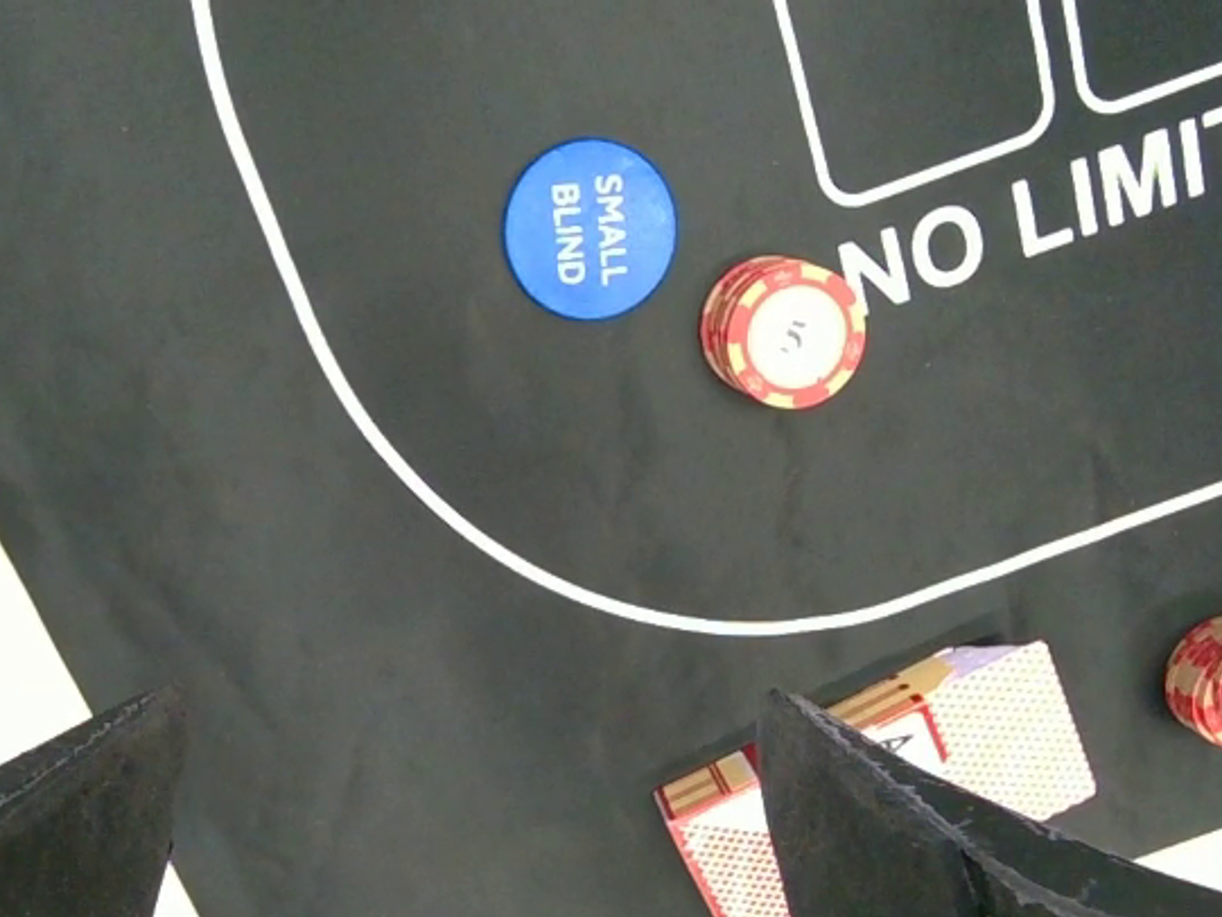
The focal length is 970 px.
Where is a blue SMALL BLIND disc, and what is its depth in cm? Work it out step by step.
Position in the image: (588, 231)
Endpoints: (589, 138), (589, 319)
Apparent size = 319 - 138 = 181 px
Real size: about 4.9 cm
Distance from the camera = focal length * real size / apparent size = 970 * 4.9 / 181 = 26.3 cm
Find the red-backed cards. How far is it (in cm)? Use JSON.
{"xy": [1015, 737], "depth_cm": 31.1}
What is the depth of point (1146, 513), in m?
0.314
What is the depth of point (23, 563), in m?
0.288
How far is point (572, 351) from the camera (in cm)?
28.4
